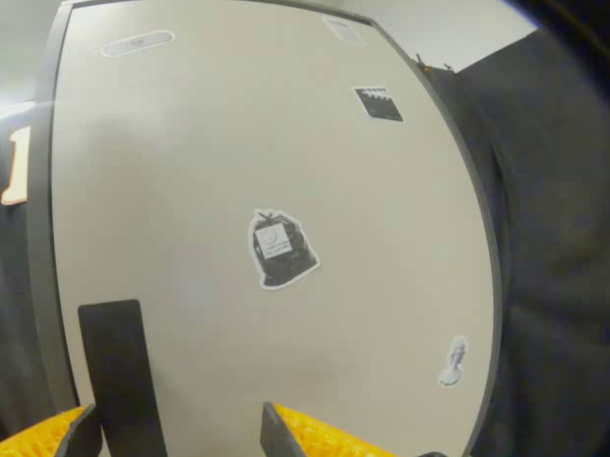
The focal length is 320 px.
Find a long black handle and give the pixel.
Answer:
(125, 401)

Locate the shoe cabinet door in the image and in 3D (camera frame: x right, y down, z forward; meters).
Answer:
(260,160), at (-0.026, -0.050, 0.201)

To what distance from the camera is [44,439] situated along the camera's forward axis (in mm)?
63

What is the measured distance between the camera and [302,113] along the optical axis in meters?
0.23

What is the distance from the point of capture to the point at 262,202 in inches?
7.57

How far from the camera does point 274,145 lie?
0.686 feet

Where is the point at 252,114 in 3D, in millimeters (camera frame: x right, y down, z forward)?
(-30, -92, 212)

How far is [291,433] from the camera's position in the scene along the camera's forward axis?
10.5 centimetres

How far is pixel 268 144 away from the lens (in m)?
0.21

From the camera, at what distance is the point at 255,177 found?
0.20 metres

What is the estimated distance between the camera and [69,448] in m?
0.07

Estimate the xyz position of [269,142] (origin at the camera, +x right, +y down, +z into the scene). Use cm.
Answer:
(-2.0, -6.5, 20.8)
